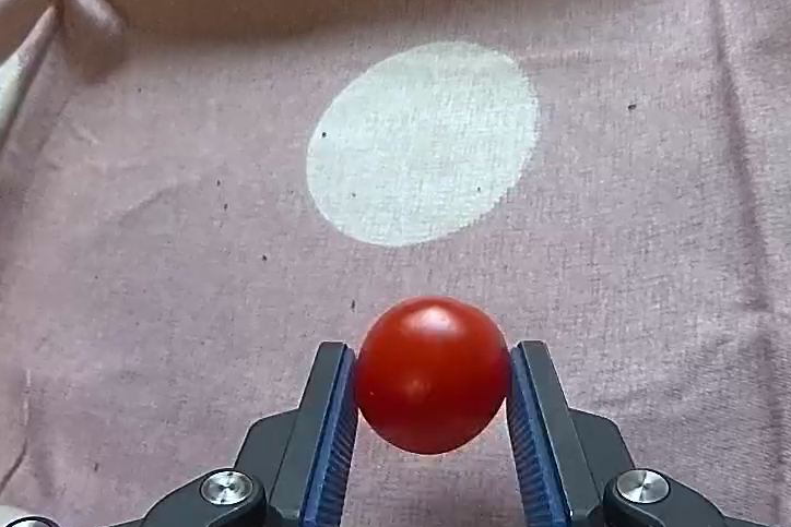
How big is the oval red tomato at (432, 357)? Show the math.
Real size ≈ 2.7 cm
Edges: (432, 297), (432, 453)
Apparent size = 453 - 297 = 156 px
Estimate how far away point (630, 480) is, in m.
0.08
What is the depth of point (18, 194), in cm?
21.1
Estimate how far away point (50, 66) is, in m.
0.23
